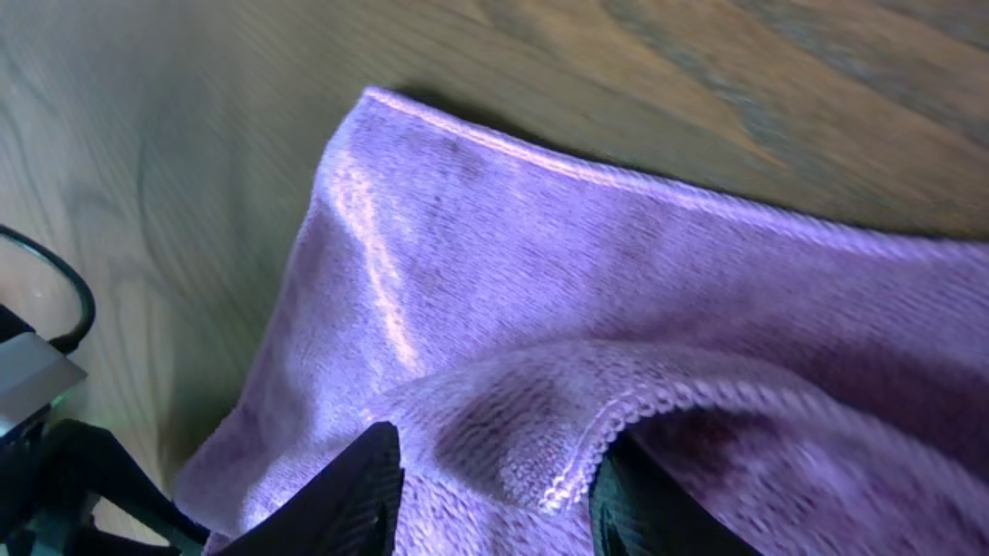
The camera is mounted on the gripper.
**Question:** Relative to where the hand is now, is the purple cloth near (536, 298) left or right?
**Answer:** right

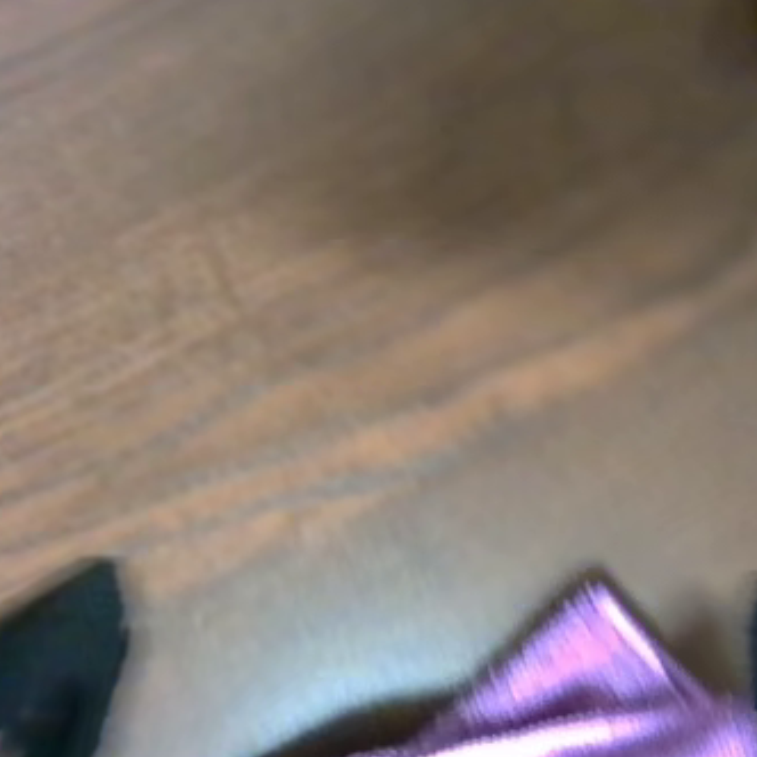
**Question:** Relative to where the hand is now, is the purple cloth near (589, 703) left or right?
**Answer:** right

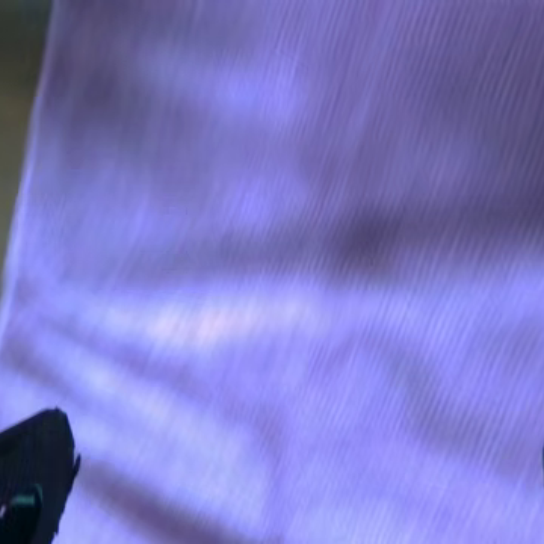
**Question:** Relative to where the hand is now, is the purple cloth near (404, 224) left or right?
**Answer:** right

